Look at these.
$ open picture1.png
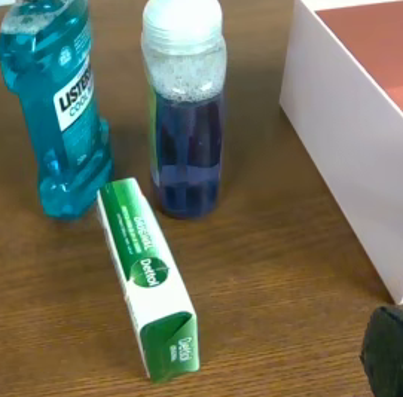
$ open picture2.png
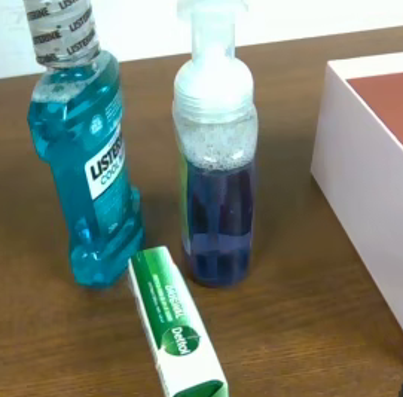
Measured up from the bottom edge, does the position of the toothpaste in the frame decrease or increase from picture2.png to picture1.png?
Increase
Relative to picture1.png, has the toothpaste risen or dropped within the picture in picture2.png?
Dropped
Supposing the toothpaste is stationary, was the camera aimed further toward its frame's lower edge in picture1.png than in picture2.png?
Yes
